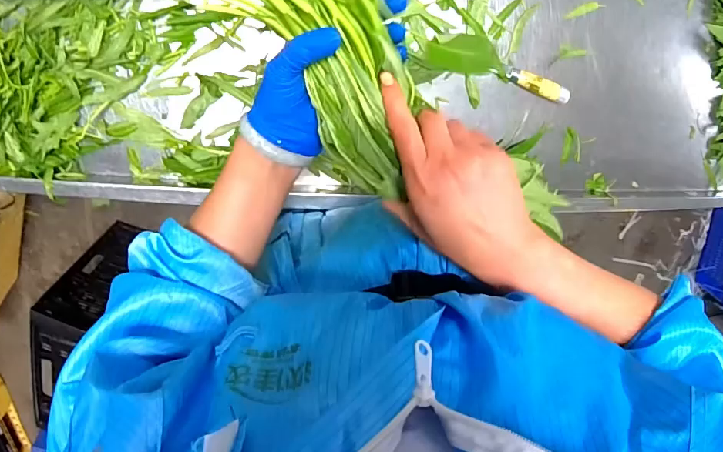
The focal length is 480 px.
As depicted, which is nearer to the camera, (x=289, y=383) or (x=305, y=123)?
(x=289, y=383)

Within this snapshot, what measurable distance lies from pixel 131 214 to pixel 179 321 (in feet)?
3.679

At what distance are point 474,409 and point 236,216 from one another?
245 millimetres

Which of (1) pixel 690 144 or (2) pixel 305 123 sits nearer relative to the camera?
(2) pixel 305 123

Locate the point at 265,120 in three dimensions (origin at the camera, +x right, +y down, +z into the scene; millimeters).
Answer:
(-75, -82, 358)

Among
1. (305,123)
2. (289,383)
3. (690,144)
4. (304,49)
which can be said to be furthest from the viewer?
(690,144)

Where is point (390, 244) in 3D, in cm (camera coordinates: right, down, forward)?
(2.5, 1.6, 40.6)

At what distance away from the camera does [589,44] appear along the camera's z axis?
60.6 cm

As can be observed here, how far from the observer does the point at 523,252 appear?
0.328m

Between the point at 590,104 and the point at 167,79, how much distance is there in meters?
0.603

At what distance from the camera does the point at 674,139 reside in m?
0.682

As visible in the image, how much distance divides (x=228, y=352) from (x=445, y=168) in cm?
18.7

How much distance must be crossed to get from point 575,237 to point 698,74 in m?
1.013

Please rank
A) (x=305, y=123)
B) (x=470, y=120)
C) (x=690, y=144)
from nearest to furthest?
(x=305, y=123), (x=470, y=120), (x=690, y=144)

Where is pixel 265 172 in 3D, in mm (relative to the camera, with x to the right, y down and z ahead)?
(-78, -43, 378)

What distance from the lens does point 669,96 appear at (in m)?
0.652

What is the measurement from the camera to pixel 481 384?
0.236 metres

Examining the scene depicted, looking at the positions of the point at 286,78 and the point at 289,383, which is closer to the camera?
the point at 289,383

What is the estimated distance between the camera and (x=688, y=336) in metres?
0.304

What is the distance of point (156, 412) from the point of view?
0.217 m

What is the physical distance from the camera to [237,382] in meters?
0.254

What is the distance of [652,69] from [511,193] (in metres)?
0.523

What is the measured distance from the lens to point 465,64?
376mm
